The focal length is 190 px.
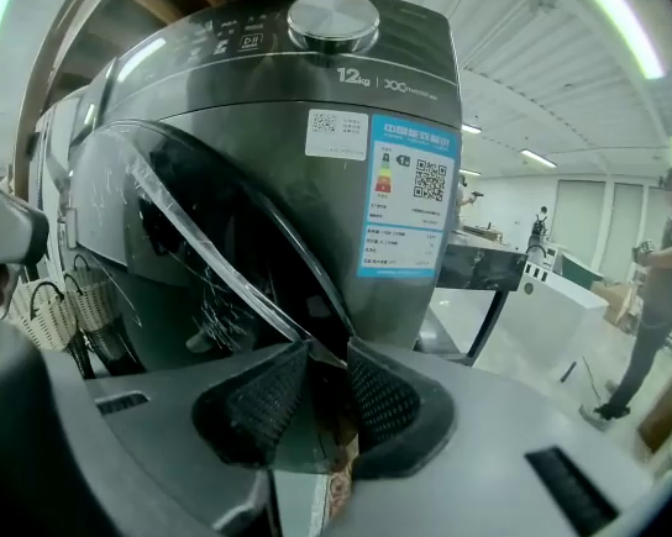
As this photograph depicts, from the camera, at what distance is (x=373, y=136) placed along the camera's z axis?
10.2 cm

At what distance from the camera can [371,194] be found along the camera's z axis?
0.113 m

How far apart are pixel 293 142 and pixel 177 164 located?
0.094 meters

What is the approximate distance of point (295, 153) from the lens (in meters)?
0.104

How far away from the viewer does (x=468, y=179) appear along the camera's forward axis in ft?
15.818

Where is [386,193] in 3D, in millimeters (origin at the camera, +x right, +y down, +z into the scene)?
(33, -49, 114)

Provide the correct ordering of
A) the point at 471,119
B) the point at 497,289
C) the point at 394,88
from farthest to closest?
the point at 471,119 → the point at 497,289 → the point at 394,88

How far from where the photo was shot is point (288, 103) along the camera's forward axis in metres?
0.092

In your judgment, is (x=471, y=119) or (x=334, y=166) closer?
(x=334, y=166)

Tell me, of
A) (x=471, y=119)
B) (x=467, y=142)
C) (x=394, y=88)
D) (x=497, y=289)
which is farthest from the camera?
(x=467, y=142)

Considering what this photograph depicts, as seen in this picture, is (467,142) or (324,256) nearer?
(324,256)

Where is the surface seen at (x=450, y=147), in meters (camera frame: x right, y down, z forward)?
(0.084, -0.085, 0.107)

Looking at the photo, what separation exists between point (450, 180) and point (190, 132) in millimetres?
196

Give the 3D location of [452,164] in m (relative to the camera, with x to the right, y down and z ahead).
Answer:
(0.086, -0.073, 0.111)

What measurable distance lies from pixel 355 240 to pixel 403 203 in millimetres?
41

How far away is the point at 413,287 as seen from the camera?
5.43 inches

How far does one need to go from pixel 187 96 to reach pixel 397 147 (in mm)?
168

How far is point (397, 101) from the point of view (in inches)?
3.72

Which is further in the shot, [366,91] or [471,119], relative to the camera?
[471,119]

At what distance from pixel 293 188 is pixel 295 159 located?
1.9 cm

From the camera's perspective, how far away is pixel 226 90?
0.086 meters

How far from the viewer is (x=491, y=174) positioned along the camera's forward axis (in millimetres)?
4139

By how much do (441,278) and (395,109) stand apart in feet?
1.831
